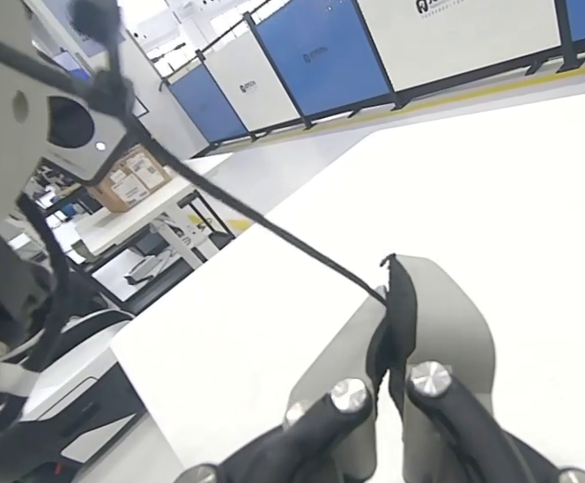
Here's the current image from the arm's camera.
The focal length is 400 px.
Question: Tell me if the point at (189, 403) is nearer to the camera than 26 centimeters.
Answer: no

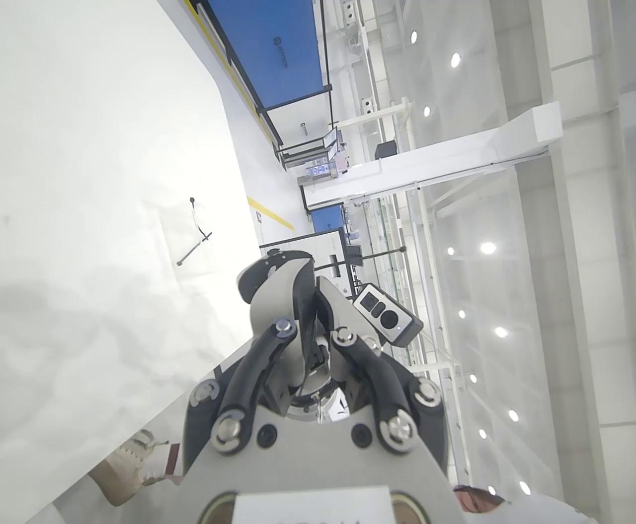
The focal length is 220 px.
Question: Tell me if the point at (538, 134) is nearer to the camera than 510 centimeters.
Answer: yes

